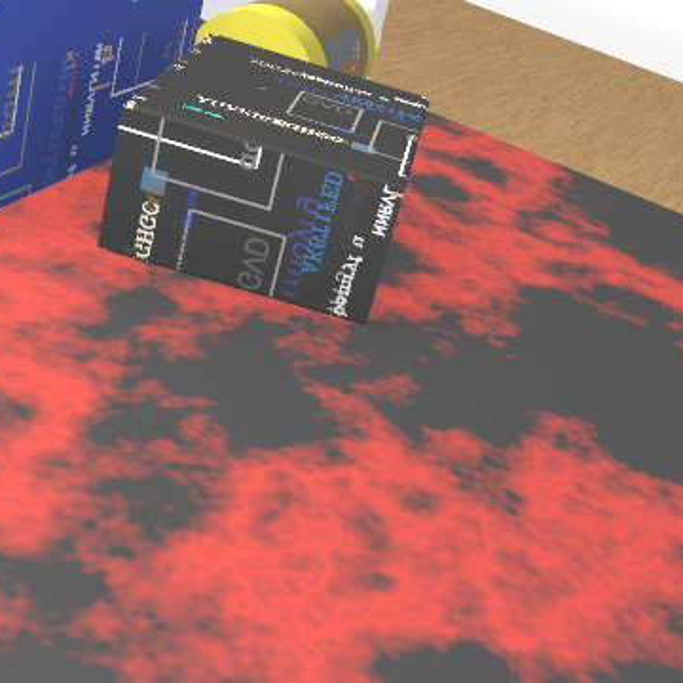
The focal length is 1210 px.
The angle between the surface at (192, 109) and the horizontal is 0 deg.
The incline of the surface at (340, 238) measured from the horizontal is 90 deg.
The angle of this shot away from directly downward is 64 deg.
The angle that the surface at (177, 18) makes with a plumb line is 0 deg.
